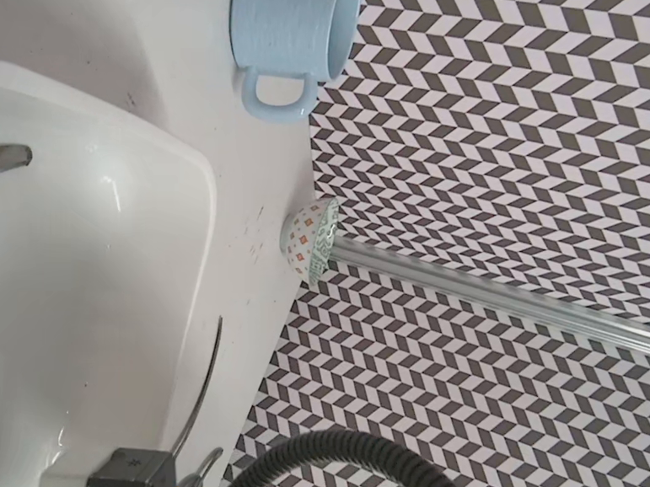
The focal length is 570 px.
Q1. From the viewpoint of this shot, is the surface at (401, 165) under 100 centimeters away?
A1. yep

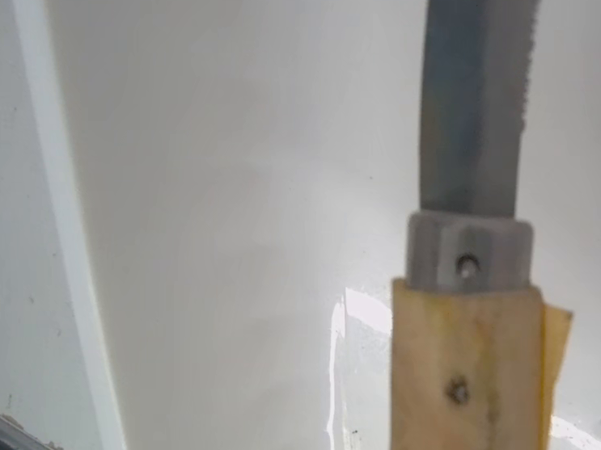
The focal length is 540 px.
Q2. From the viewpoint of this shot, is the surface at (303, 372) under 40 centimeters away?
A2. yep

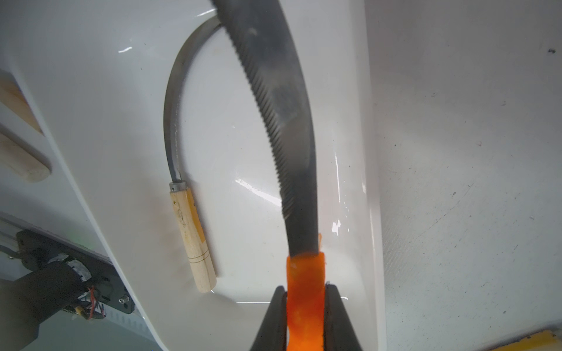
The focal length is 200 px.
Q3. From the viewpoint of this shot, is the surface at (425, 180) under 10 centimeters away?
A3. nope

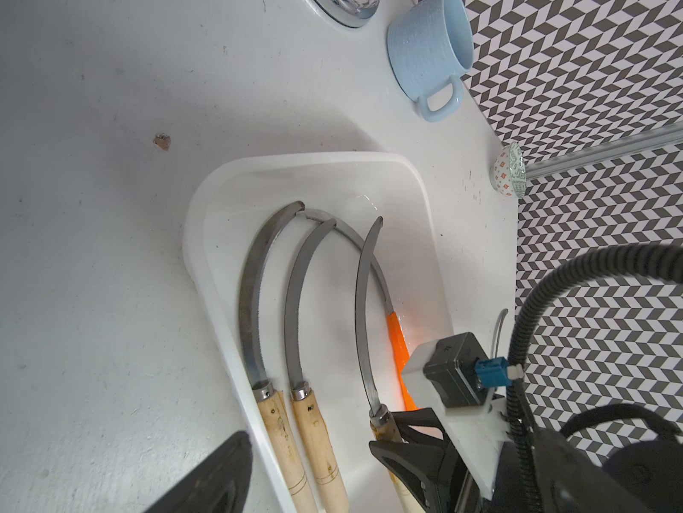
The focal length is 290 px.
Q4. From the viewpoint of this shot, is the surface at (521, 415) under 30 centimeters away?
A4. yep

